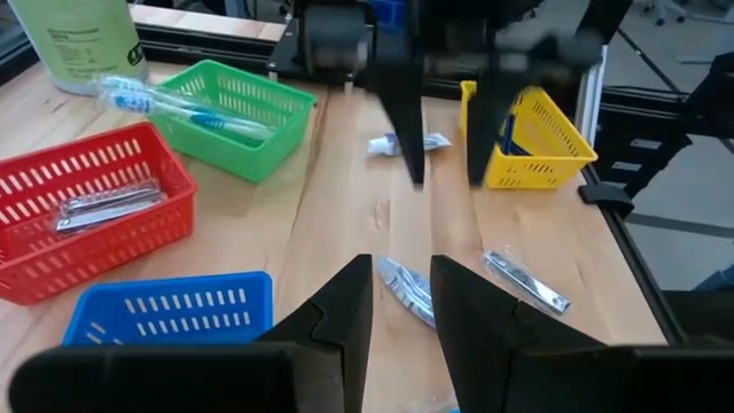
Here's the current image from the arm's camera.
The arm's lateral step to align the jaws with the red basket at (49, 262) is 22.9cm left.
The arm's lateral step to align the jaws with the green basket at (237, 93) is 16.9cm left.
The forward offset of the green basket at (237, 93) from the gripper's fingertips along the approach axis is 36.5cm.
The forward offset of the red basket at (49, 262) from the gripper's fingertips along the approach axis is 12.6cm.
